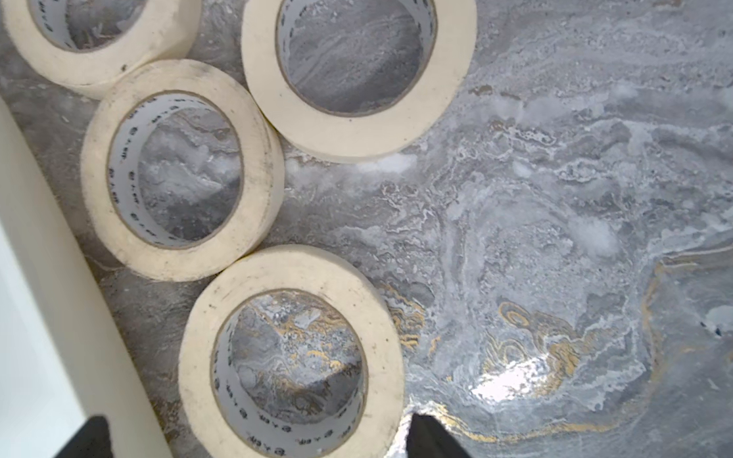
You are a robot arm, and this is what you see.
[INFO] depth reading for the surface at (394,372): 231 millimeters
[INFO] depth reading for the surface at (559,444): 270 millimeters
[INFO] depth reading for the surface at (628,85): 265 millimeters
[INFO] depth reading for the surface at (146,34): 218 millimeters
[INFO] depth reading for the surface at (465,150): 264 millimeters
